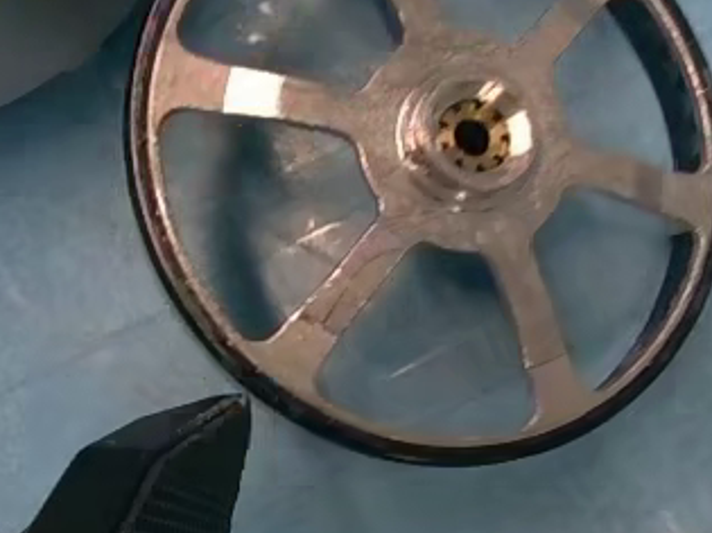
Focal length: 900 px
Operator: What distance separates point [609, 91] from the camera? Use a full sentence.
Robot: From the viewpoint of this photo, point [609, 91] is 6.3 inches away.
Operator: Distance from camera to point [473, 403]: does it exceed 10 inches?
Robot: No.
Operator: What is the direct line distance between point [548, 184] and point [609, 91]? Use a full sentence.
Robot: The 3D distance between point [548, 184] and point [609, 91] comes to 1.8 inches.
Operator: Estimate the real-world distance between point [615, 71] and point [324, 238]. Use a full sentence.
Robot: A string stretched from point [615, 71] to point [324, 238] would measure 2.5 inches.
